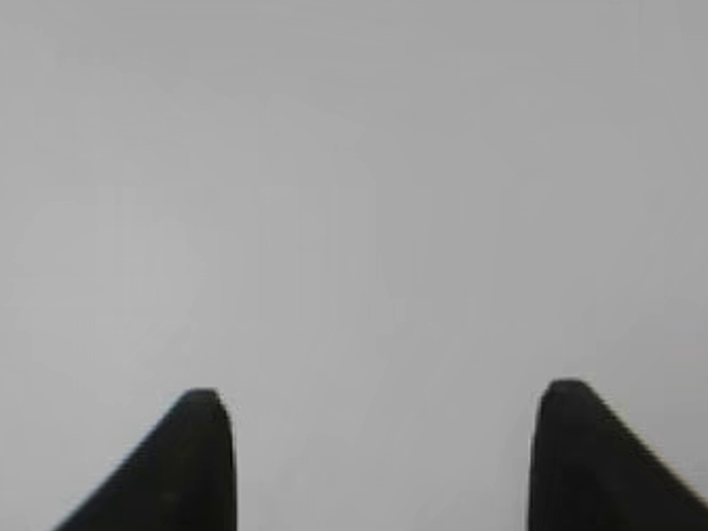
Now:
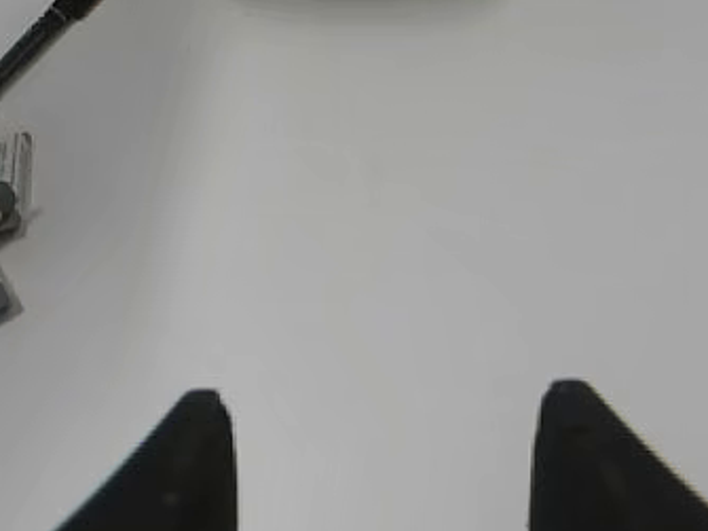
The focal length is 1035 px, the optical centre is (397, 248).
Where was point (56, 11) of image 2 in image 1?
out of view
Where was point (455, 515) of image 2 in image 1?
[327, 323]
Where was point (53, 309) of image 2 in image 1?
out of view
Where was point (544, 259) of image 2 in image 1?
[432, 25]
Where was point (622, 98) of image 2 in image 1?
out of view
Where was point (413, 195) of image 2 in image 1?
out of view
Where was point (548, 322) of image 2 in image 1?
[434, 103]
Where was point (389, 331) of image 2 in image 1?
[255, 111]
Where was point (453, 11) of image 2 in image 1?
out of view
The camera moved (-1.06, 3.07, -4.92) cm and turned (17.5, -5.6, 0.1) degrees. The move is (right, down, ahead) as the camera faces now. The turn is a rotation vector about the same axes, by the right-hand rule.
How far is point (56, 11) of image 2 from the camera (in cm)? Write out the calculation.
In image 1: out of view, so can't triangulate
Estimated depth ≈ 53.2 cm
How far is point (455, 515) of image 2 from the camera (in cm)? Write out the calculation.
In image 1: (327, 323)
Lens distortion: small
Without the rotation = (327, 323) rotated by (-17.5, 5.6, -0.1) degrees = (428, 659)
Shift in y = 659 - 515 = 144 px
Pixels from centre = 659 - 248 = 411 px
Depth = (focal length · move down - pixels from centre · move ahead) / shift = (1035 · 3.07 - 411 · (-4.92)) / 144 = (3177.45 - (-2022.12)) / 144 = 5199.57 / 144 = 36.1 cm
